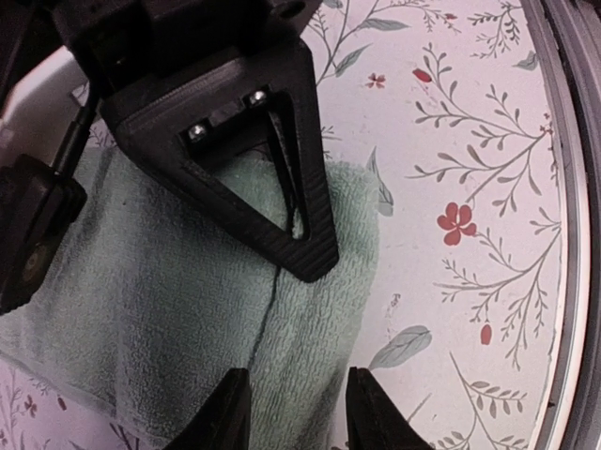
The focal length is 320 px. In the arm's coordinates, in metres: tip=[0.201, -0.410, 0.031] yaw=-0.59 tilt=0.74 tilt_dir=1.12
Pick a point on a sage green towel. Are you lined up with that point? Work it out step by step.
Sage green towel: pixel (160, 309)
Going straight down, the gripper lands at: (302, 376)
Gap right in the image ~ -0.058 m
Gap up in the image ~ 0.022 m
Image right, in the arm's axes = (cos(yaw), sin(yaw)) = (cos(-0.59), sin(-0.59)) = (0.831, -0.556)
Image up, in the arm's axes = (-sin(yaw), cos(yaw)) = (0.556, 0.831)
Move = gap right * image right + gap up * image up = -0.058 * (0.831, -0.556) + 0.022 * (0.556, 0.831) = (-0.036, 0.051) m
New position = tip + move = (0.201, -0.410) + (-0.036, 0.051) = (0.165, -0.359) m
Distance to move = sqrt((-0.036)**2 + 0.051**2) = 0.062 m
Lined up (within 0.02 m)? 0.062 >= 0.02, so no
